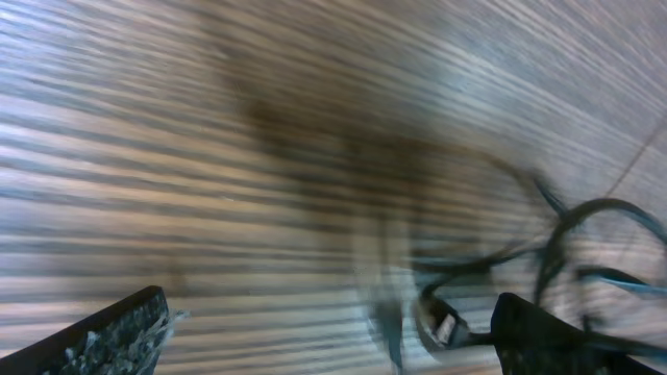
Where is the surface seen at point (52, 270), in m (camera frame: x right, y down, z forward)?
(-0.075, 0.022, 0.088)

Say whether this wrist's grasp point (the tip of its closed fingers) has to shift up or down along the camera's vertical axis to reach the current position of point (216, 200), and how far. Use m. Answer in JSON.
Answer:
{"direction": "up", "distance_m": 0.030}

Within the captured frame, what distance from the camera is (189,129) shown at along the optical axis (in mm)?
88

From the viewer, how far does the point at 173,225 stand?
3.81 inches

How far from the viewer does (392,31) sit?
0.099m

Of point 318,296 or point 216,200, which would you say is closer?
point 216,200

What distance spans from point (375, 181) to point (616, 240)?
8.07 inches

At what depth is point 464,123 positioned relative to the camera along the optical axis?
0.125 metres

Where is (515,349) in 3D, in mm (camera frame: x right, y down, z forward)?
(46, 41, 84)

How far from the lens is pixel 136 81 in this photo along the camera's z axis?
7.9 centimetres

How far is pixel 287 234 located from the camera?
0.374ft

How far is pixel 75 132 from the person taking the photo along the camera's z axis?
78 millimetres

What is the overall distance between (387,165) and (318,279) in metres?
0.050

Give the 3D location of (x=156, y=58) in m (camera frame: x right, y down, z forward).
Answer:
(-0.041, -0.030, 0.078)

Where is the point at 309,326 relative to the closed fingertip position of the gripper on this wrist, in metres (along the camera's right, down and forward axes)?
(-0.009, 0.022, 0.042)

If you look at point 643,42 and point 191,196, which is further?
point 643,42

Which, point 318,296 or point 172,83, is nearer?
point 172,83

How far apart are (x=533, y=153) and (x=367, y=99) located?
90 millimetres

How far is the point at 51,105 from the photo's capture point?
0.243ft

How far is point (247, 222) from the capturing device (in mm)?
106

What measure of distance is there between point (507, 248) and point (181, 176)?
0.156m

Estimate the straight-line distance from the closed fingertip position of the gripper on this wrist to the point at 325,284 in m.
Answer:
0.036

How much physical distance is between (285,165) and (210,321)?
0.061 m

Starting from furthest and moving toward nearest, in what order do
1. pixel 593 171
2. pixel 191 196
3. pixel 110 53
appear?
pixel 593 171 > pixel 191 196 > pixel 110 53

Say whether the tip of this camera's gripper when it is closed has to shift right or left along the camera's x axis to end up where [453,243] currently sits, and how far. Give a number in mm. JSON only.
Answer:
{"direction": "right", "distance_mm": 55}

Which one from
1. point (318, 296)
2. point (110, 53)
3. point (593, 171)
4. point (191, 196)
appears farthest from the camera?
point (593, 171)

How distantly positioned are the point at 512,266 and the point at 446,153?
0.094 m
